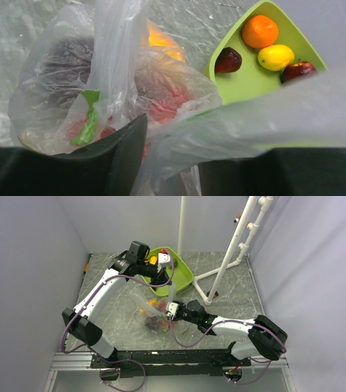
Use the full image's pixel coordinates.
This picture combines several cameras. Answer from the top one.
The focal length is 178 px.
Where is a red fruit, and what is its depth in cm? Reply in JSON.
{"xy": [297, 70], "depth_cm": 42.0}
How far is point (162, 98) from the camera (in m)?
0.187
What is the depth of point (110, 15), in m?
0.137
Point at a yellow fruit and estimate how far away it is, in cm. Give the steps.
Position in the image: (276, 57)
Edges: (274, 45), (277, 70)
Apparent span = √((277 - 274)² + (70 - 45)²) = 25 px
True span ≈ 6.0 cm
Depth = focal length × true span / apparent span = 178 × 6.0 / 25 = 42.7 cm
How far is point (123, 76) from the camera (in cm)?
13.9
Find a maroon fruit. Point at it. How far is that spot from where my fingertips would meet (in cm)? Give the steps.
Where the fingertips would meet: pixel (169, 119), depth ≈ 14.9 cm
Maroon fruit: pixel (228, 60), depth ≈ 32.9 cm
Forward = object depth - fingertip depth = 32.9 - 14.9 = 18.0 cm
Right of the fingertips ≈ 10.3 cm
Down from the fingertips ≈ -8.7 cm
Distance = √(forward² + right² + down²) = √(18.0² + 10.3² + (-8.7)²) = 22.5 cm
